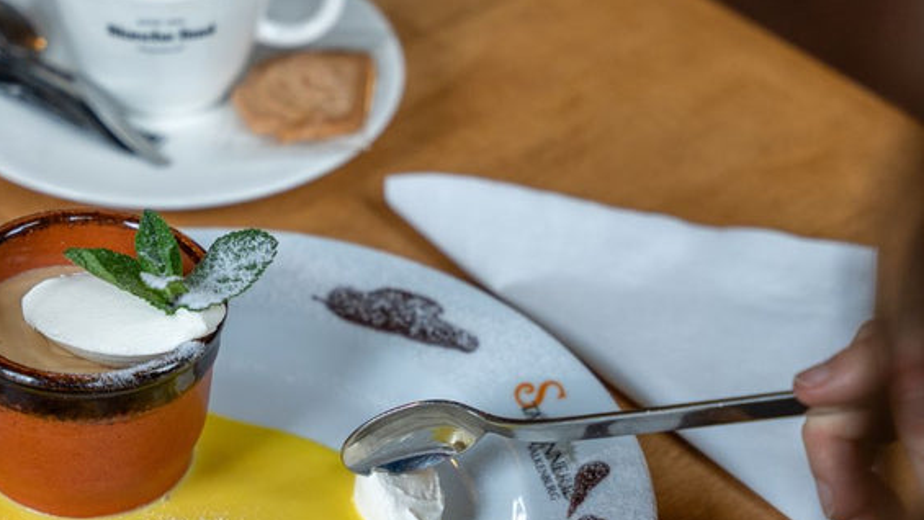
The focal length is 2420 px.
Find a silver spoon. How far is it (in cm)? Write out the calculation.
Pixel: (468, 425)
Opposite edges: (344, 445), (802, 406)
Size in pixels = √((802 − 344)² + (445 − 406)²) = 460 px
Actual size ≈ 12.5 cm
Depth = focal length × actual size / size in pixels = 2420 × 12.5 / 460 = 65.8 cm
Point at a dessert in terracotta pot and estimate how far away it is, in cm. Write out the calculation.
Pixel: (89, 354)
Opposite edges: (7, 494), (164, 223)
Size in pixels = √((164 − 7)² + (494 − 223)²) = 313 px
Actual size ≈ 8.2 cm
Depth = focal length × actual size / size in pixels = 2420 × 8.2 / 313 = 63.4 cm
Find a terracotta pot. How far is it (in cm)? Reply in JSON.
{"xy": [67, 409], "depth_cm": 61.9}
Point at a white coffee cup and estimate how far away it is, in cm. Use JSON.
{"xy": [179, 20], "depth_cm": 77.5}
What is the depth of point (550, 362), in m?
0.687
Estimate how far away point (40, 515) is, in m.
0.643
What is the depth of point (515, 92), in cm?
83.4
